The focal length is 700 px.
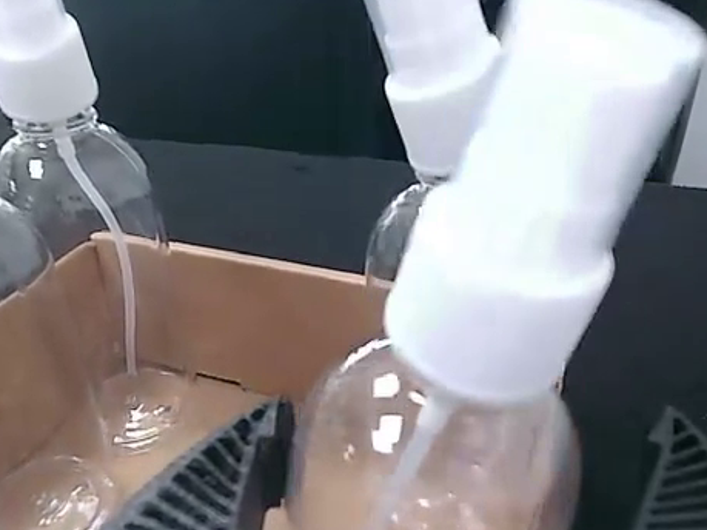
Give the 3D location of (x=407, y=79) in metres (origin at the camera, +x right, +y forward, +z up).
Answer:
(0.010, 0.130, 0.034)

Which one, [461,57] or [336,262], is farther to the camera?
[336,262]

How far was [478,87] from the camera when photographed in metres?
0.13

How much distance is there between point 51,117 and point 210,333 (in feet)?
0.33

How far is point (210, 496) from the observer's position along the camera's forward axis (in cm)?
9.9

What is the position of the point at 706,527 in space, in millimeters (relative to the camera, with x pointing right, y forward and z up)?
(46, 89, -34)

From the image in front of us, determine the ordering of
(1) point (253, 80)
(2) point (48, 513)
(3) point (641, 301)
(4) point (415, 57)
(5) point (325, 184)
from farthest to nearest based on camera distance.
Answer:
(1) point (253, 80) > (5) point (325, 184) > (3) point (641, 301) > (2) point (48, 513) > (4) point (415, 57)

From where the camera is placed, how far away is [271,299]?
232 mm

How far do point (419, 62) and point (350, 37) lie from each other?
61.6cm

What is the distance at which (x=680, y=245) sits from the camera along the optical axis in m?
0.31

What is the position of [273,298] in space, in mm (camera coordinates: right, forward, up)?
(-27, 231, -11)

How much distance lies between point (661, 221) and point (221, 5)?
52.1 centimetres

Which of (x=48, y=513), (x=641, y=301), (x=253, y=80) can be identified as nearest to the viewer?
(x=48, y=513)

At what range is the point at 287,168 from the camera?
1.350ft

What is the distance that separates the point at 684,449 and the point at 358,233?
259 millimetres

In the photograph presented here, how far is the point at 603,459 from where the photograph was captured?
217mm

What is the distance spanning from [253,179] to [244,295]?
0.589 feet

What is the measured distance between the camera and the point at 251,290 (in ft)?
0.77

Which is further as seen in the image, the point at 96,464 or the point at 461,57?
the point at 96,464

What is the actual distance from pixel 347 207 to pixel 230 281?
147 millimetres

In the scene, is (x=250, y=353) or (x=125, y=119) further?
(x=125, y=119)

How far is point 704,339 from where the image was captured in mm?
260

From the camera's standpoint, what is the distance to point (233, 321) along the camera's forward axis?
24.3 centimetres
